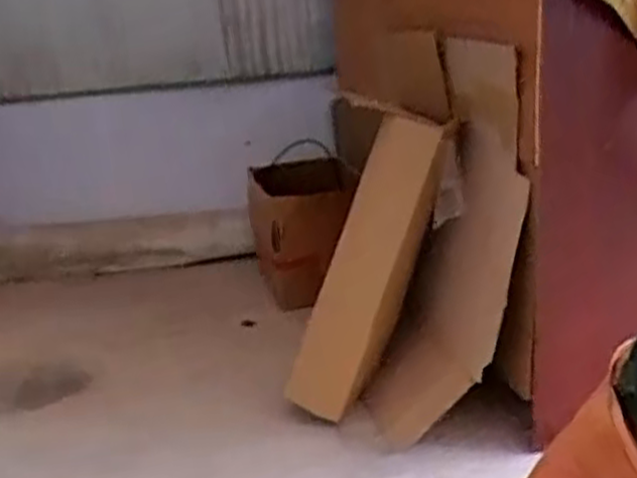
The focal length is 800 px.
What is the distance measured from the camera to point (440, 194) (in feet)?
4.499

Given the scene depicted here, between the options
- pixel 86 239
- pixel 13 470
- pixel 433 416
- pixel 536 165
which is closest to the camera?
pixel 536 165

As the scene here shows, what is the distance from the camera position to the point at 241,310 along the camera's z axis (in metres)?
2.055

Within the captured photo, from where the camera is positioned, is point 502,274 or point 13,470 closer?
point 502,274

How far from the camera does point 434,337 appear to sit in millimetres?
1373

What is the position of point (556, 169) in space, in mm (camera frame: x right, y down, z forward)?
(385, -111, 1288)

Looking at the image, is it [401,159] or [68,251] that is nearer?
[401,159]

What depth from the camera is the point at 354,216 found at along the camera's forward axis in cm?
145.9

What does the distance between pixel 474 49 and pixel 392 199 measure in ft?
1.064

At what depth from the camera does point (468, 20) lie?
127.6cm

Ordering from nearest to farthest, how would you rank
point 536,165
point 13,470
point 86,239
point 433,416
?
point 536,165 → point 433,416 → point 13,470 → point 86,239

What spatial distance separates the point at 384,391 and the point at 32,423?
0.703 metres

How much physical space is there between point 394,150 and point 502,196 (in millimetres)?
216

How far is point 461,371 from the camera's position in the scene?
54.12 inches

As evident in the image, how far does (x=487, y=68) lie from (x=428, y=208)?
0.252 metres

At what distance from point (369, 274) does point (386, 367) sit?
218 millimetres

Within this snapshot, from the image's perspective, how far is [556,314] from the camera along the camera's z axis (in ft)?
4.629

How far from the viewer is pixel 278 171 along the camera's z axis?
245.3cm

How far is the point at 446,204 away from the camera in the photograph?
1.383 m

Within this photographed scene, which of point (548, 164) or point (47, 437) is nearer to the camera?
point (548, 164)

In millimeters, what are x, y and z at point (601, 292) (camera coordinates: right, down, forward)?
(513, 98, 1447)

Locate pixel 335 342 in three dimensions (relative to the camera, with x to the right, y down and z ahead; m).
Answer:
(0.034, 0.209, 1.617)

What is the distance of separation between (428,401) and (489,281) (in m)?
0.243
